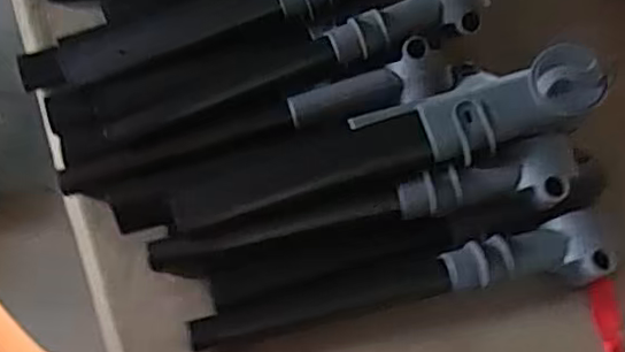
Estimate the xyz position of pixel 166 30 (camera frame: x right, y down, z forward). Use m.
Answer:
(-0.153, -0.152, 0.726)

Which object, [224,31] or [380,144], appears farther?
[224,31]

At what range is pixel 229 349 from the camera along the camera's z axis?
620 millimetres

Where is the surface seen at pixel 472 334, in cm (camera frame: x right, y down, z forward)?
(14.3, 14.1, 62.2)

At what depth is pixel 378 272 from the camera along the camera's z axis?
640 mm

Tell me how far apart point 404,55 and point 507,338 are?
275 mm

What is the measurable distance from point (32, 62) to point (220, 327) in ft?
1.28

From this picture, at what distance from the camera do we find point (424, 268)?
25.00 inches

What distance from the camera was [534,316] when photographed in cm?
62.8

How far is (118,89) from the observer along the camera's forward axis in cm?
70.7

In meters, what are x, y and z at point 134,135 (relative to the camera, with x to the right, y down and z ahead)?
(-0.175, -0.040, 0.684)

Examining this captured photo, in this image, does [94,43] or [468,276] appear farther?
[94,43]

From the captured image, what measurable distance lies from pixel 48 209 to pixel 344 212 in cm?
103.8

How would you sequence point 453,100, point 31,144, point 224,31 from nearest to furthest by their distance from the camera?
point 453,100
point 224,31
point 31,144

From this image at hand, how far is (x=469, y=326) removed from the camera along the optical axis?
2.048ft

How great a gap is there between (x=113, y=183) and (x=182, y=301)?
0.424ft

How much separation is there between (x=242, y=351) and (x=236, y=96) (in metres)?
0.24

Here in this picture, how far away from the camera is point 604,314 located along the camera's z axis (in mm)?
630

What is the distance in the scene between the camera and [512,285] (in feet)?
2.09

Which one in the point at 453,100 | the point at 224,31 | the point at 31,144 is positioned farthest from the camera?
the point at 31,144

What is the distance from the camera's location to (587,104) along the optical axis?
60.5 centimetres

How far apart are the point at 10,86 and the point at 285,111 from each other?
119.3cm
